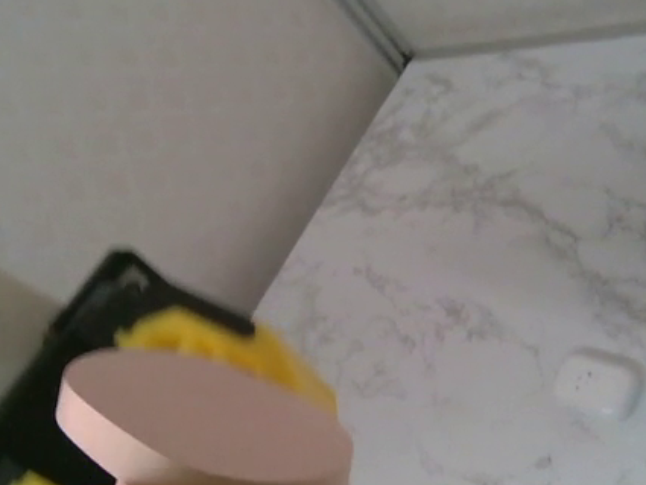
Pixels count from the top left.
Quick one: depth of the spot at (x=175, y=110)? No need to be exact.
around 77 cm
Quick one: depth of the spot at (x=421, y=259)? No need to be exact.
around 65 cm
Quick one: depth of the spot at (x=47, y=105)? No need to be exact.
around 68 cm
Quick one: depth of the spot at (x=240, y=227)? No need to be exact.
around 85 cm
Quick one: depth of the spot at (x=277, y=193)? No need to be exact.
around 88 cm
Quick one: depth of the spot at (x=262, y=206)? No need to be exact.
around 87 cm
